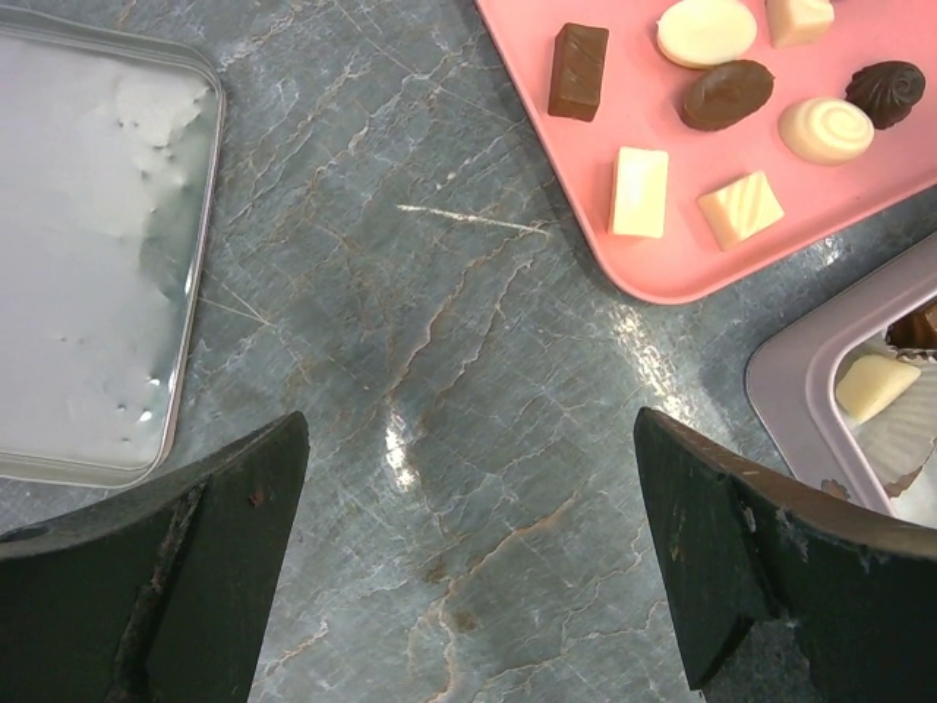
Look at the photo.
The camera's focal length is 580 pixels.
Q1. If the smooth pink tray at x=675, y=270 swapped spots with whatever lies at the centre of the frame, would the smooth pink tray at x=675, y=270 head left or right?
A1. left

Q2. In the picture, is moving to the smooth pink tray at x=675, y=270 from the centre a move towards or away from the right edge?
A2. towards

